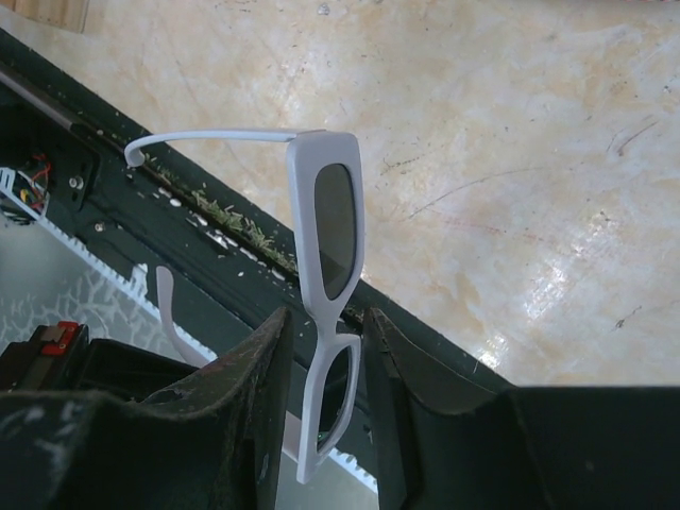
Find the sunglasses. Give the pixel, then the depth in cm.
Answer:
(330, 213), 15.0 cm

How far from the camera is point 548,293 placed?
303 millimetres

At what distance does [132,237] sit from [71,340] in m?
0.28

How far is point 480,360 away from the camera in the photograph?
13.06 inches

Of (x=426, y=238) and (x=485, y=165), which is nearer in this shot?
(x=485, y=165)

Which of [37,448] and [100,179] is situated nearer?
[37,448]

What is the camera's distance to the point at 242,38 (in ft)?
1.12

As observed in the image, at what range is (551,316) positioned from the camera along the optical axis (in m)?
0.31

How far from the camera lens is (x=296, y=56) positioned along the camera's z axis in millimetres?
329

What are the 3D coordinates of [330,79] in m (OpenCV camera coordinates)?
(-0.007, -0.140, 0.324)

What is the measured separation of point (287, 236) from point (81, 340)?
22.3cm

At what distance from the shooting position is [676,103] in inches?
9.97

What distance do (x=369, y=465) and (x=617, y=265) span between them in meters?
0.27

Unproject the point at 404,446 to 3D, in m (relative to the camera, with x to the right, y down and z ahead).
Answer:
(0.011, 0.031, 0.069)

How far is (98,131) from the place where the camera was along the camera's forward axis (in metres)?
0.42

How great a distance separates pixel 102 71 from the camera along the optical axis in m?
0.40

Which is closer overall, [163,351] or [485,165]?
[485,165]

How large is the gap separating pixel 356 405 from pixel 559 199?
0.24m
